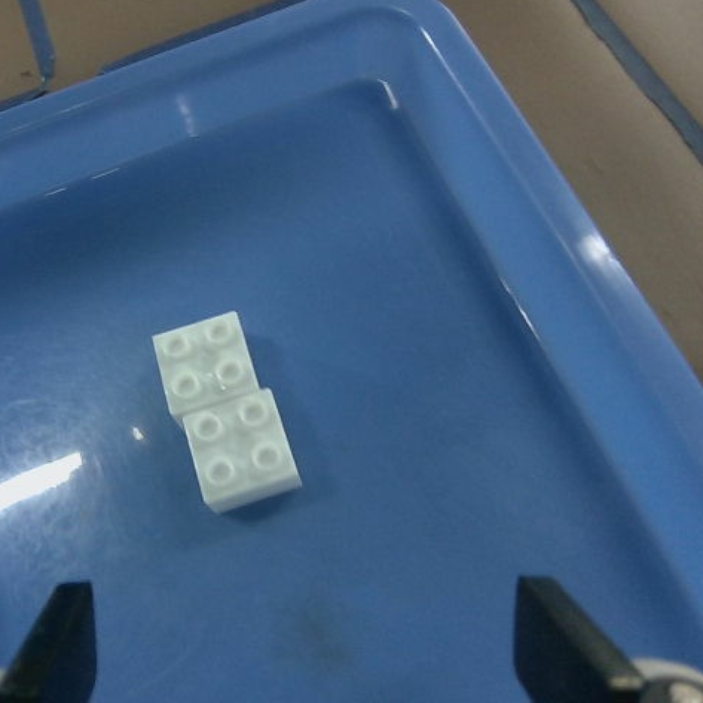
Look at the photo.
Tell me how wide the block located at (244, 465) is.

around 31 mm

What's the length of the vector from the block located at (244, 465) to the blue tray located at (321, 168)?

around 136 mm

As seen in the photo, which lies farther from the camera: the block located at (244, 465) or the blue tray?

the blue tray

